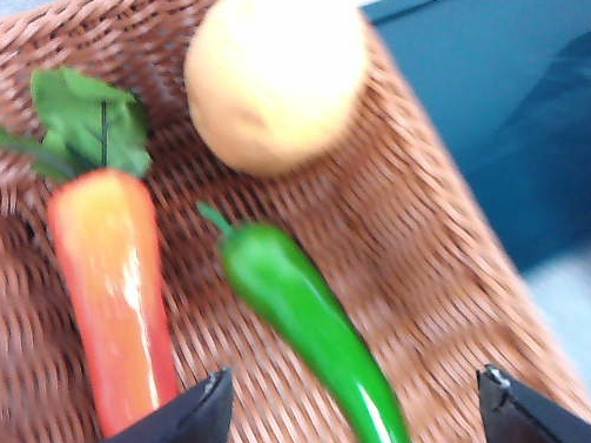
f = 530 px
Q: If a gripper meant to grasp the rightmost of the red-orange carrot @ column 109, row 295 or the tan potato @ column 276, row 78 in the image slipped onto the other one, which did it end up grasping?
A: the red-orange carrot
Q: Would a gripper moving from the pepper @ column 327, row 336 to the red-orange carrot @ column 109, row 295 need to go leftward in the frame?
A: yes
